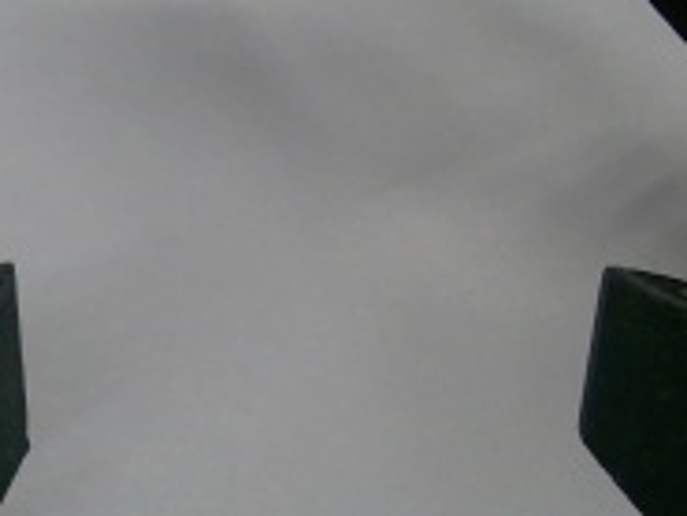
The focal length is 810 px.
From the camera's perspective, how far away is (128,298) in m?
0.184

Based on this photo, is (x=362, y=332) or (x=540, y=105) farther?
(x=540, y=105)

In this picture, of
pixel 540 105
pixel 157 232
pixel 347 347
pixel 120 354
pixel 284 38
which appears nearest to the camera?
pixel 120 354

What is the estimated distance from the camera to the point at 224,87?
25.2cm

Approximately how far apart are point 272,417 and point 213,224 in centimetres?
5.6

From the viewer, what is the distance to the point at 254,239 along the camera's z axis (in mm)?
223

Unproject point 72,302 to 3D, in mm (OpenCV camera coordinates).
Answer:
(-61, 10, 174)

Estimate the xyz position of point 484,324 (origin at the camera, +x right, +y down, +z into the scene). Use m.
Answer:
(0.045, 0.022, 0.271)

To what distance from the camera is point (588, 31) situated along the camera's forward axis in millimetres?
486

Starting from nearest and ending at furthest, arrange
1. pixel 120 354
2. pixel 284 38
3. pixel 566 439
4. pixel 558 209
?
pixel 120 354
pixel 566 439
pixel 284 38
pixel 558 209

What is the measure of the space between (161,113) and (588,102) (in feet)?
0.884

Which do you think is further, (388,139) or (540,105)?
(540,105)

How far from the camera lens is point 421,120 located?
318 millimetres

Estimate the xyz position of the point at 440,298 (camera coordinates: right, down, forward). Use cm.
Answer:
(2.9, 1.3, 26.3)

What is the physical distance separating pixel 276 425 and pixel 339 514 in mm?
26

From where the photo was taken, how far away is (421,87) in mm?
332

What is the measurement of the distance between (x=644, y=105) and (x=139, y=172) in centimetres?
34.7

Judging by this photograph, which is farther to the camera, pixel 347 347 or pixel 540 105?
pixel 540 105

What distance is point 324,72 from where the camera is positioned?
0.960ft

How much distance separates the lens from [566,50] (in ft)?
1.475

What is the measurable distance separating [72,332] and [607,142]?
1.039 feet

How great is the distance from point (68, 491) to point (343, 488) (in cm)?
7.1

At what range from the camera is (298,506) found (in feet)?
0.603
